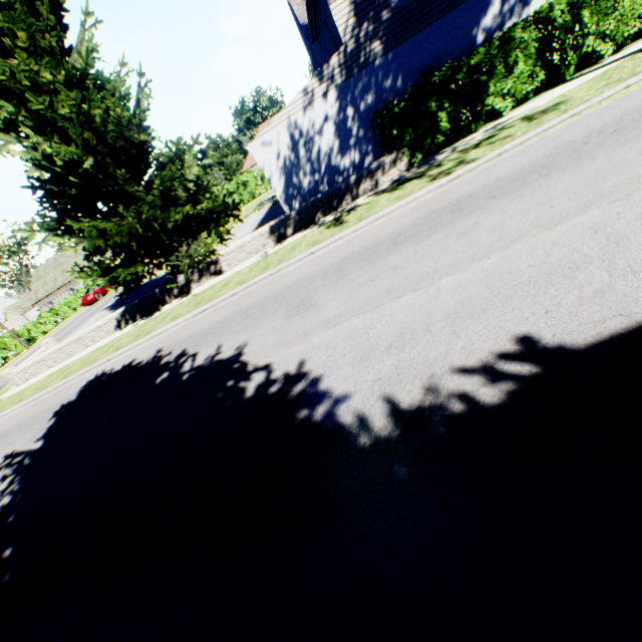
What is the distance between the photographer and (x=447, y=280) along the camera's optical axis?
4641 mm

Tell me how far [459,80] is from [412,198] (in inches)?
182

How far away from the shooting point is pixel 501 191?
614 cm

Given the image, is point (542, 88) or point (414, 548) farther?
point (542, 88)

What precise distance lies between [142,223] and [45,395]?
23.9ft

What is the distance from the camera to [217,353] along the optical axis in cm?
677

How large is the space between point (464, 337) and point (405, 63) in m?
13.1

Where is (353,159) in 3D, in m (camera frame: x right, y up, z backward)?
(1.39, 6.89, -13.73)

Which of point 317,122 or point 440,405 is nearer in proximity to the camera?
point 440,405

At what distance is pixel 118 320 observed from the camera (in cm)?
1375

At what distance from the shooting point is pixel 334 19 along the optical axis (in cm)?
1145

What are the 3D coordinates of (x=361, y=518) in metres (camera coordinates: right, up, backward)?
(0.33, -1.59, -2.59)

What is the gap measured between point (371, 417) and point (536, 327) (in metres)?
1.88

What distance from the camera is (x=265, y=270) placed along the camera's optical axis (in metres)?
9.80

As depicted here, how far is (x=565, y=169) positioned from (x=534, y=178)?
0.46 metres

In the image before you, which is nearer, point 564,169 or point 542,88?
point 564,169

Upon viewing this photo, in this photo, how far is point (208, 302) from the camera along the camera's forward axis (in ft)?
33.4

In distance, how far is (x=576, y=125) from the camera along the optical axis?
688 cm

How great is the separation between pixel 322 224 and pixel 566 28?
8.87 metres

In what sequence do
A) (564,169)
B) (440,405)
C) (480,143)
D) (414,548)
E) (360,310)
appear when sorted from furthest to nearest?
(480,143) > (564,169) > (360,310) > (440,405) > (414,548)

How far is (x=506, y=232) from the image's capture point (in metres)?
4.88

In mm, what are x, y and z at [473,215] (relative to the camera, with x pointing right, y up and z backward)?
(2807, 1942, -5891)

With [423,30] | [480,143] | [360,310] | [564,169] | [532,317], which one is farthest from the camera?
[423,30]
